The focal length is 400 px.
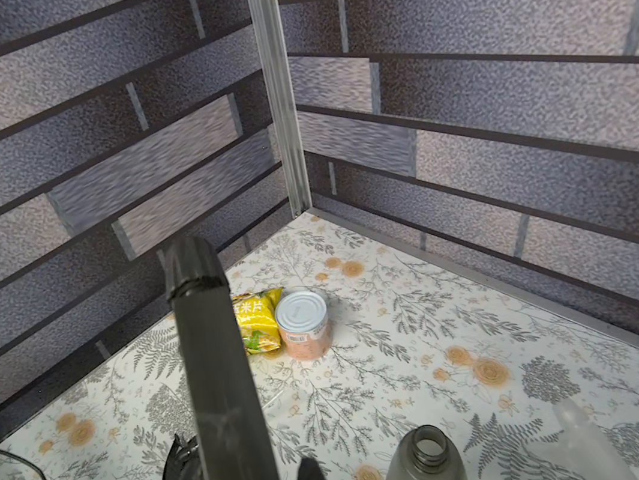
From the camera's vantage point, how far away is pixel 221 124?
0.733m

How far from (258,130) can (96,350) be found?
502mm

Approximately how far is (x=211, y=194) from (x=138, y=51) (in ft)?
0.873

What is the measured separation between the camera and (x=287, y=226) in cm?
85.2

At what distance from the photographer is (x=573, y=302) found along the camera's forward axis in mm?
638

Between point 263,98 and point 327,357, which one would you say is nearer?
point 327,357

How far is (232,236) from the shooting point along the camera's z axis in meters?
0.839

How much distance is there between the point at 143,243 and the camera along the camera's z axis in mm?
681

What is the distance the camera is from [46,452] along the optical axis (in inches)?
19.94

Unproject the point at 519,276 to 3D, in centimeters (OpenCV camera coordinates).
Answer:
(29.3, 5.2, 67.6)

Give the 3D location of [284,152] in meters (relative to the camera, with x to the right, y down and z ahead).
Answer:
(-0.082, -0.172, 0.867)

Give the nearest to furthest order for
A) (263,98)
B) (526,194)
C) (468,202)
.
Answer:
(526,194) < (468,202) < (263,98)

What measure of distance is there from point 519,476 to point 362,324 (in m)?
0.251

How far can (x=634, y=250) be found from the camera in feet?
1.826

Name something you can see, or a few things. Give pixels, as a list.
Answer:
- white nozzle [590, 452]

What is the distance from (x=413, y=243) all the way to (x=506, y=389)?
1.007ft

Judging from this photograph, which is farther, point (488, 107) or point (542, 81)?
point (488, 107)

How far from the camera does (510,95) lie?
55.7 cm
